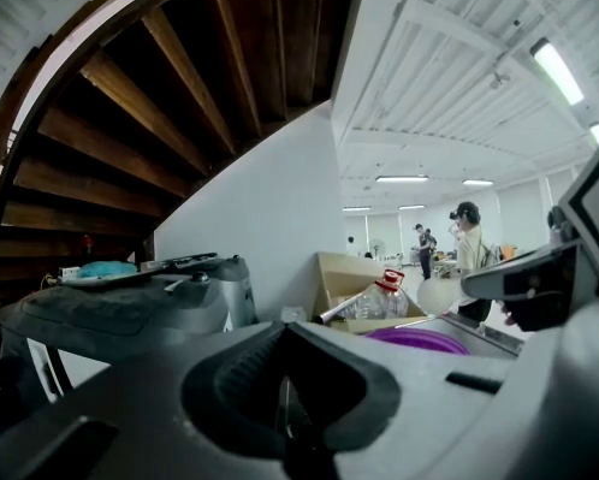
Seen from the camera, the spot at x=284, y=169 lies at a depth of 1.44 metres.
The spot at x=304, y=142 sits 1.47 metres from the camera.
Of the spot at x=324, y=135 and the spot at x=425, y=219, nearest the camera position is the spot at x=324, y=135.
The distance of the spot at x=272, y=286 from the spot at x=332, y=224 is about 0.72 metres.
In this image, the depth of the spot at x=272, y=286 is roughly 1.45 metres.
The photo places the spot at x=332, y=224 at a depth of 1.52 metres.
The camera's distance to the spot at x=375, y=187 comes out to 4.10 metres.
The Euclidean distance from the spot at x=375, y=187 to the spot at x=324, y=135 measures 3.07 metres.
